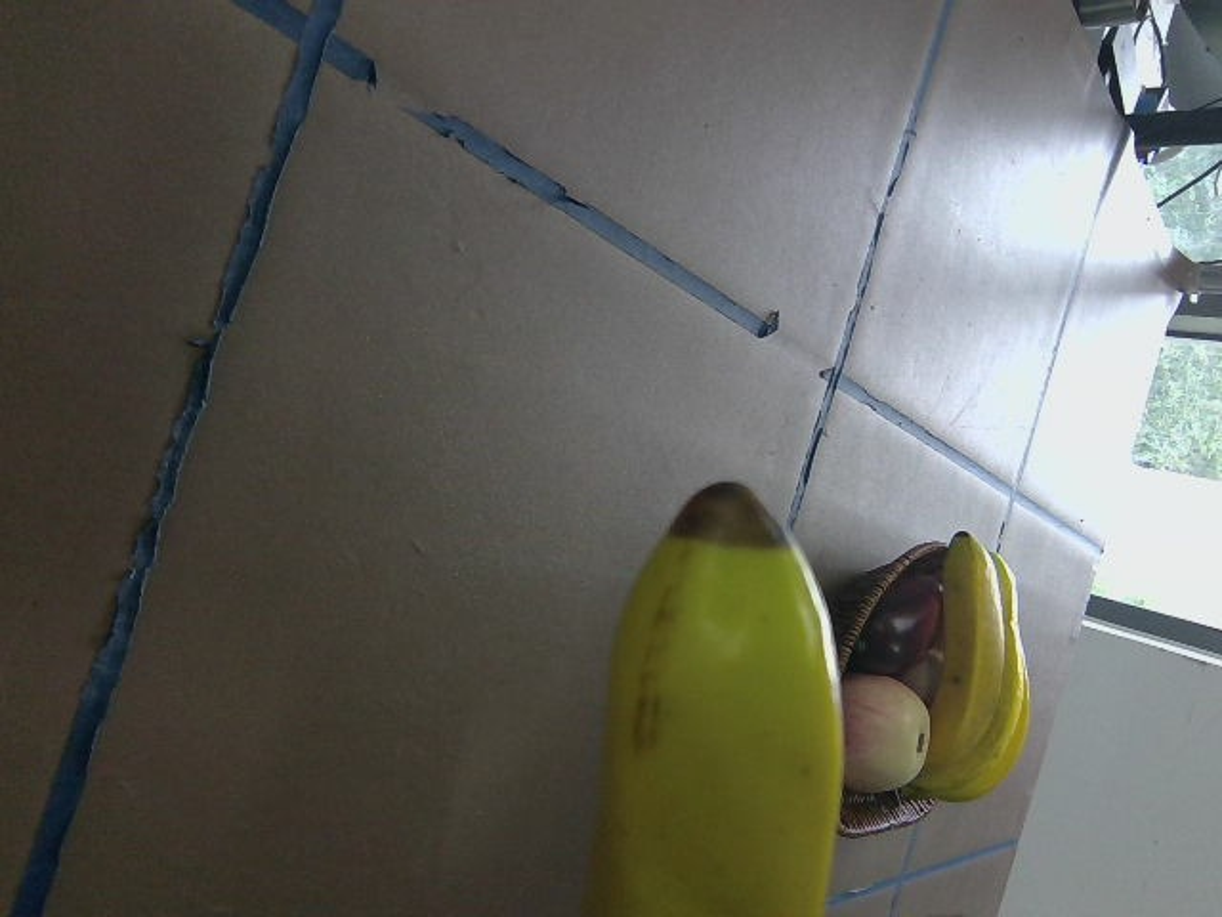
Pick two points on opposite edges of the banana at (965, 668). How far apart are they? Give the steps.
Real span ≈ 16.0 cm
Opposite edges: (952, 767), (983, 548)
Span in the image = √((983 - 952)² + (767 - 548)²) = 221 px
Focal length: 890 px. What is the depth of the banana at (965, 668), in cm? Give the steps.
Distance from the camera = focal length × real span / span in the image = 890 × 16.0 / 221 = 64.4 cm
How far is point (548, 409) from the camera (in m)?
0.414
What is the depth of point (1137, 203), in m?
1.001
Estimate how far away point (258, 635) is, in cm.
33.0
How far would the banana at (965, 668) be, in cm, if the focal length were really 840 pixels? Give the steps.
Distance from the camera = focal length × real span / span in the image = 840 × 16.0 / 221 = 60.8 cm
